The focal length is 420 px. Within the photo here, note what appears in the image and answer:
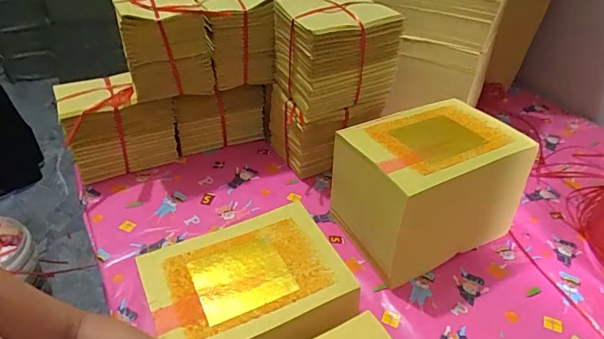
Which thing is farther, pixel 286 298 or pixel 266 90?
pixel 266 90

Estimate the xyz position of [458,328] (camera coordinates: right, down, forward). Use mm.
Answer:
(192, 195, 512)

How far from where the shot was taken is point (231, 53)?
2.266 feet

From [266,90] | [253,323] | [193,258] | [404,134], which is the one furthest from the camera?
[266,90]

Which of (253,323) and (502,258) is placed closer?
(253,323)

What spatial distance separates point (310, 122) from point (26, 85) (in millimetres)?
2385

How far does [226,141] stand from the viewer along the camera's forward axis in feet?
2.602

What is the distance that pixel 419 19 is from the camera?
2.429 ft

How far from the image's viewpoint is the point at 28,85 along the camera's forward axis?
238.3 centimetres

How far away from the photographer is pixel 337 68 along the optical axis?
0.607 meters

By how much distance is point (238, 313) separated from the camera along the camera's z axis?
18.00 inches

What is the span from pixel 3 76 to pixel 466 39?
2.610m

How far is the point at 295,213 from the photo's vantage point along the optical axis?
574 millimetres

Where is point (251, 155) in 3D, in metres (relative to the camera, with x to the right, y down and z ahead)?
(-0.094, -0.026, 0.782)

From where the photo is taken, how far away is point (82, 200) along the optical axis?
66.7cm

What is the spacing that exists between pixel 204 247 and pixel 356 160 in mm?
228

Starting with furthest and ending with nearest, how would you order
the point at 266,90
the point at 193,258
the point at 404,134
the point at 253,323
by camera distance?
the point at 266,90 > the point at 404,134 > the point at 193,258 > the point at 253,323

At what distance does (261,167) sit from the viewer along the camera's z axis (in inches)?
29.66

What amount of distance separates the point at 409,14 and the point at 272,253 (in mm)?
492

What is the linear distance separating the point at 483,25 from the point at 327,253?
46.6 cm

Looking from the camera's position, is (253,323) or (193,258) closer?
(253,323)

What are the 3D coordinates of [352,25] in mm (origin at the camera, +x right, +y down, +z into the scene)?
(73, -206, 596)

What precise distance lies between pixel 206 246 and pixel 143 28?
0.323 metres
